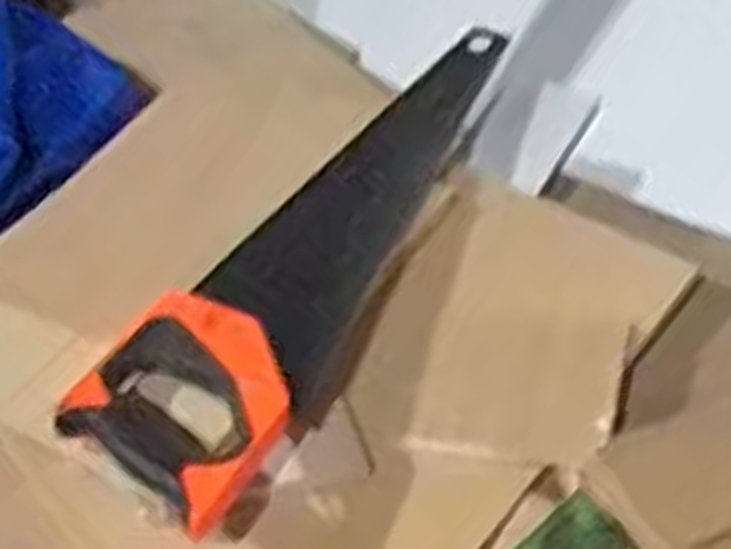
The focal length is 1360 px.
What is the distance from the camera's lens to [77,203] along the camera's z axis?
2.710ft

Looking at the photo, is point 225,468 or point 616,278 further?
point 616,278

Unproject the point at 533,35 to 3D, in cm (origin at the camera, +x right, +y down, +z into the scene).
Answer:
(14.8, -21.1, 127.5)

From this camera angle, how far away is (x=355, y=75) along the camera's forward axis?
3.022 feet

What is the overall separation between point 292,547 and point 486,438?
12.9 cm

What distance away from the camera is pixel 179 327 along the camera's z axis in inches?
29.19

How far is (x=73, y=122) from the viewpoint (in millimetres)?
874

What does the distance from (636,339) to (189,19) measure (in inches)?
15.84

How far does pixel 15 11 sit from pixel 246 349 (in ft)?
0.92

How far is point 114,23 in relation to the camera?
1.01 metres

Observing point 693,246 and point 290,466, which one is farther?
point 693,246

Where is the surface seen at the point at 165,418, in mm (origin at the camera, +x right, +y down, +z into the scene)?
(-108, 77, 724)

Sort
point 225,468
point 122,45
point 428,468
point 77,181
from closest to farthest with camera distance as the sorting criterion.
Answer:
point 225,468, point 428,468, point 77,181, point 122,45

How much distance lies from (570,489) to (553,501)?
11 mm

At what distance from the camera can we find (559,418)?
2.555 ft

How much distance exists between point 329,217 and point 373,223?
2.8 centimetres

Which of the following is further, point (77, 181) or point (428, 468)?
point (77, 181)

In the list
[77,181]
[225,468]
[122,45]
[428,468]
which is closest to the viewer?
[225,468]

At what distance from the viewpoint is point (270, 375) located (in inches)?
29.21

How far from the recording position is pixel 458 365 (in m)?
0.79

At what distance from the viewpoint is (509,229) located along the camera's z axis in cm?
86.5

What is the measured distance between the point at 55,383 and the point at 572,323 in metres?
0.31

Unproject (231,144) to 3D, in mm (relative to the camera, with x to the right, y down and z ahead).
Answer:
(-85, -82, 874)
